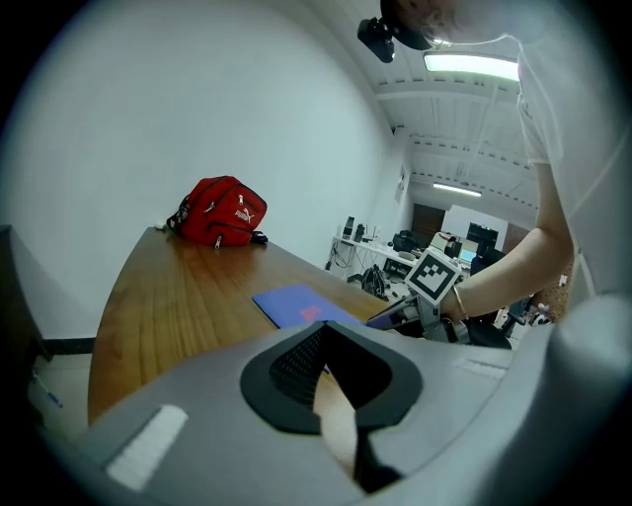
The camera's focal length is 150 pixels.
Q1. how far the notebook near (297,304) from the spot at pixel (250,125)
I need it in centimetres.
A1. 94.8

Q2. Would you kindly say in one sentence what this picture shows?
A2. A wide-angle view past a gripper shows a red backpack and a flat blue item on a wooden table, with a person holding a device that has a black-and-white square marker at the right.

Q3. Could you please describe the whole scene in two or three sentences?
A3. A wooden table stands beside a plain white wall, with a red Puma backpack and a flat blue item on top of it. On the right, a person in a white top reaches toward the table with a device bearing a black-and-white square marker. Behind them is a room with desks, screens and ceiling lights, while a grey and black gripper fills the foreground.

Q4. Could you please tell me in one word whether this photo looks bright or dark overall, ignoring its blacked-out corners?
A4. Bright

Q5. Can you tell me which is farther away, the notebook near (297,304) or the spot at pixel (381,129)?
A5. spot at pixel (381,129)

